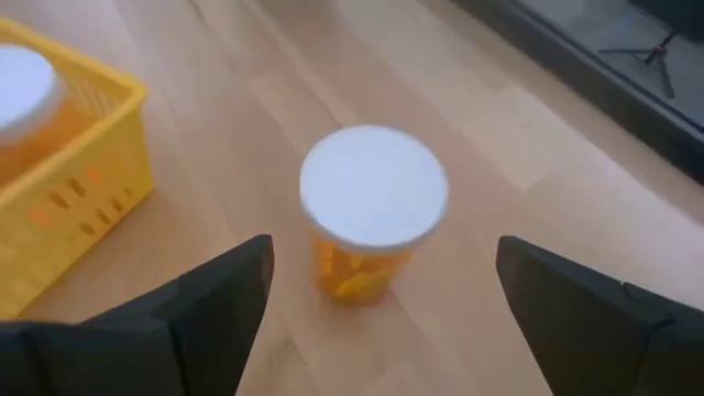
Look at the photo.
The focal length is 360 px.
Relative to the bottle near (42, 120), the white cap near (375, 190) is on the right in the image.
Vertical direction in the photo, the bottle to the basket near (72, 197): down.
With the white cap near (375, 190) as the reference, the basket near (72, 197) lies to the left in the picture.
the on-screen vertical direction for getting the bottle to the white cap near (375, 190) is down
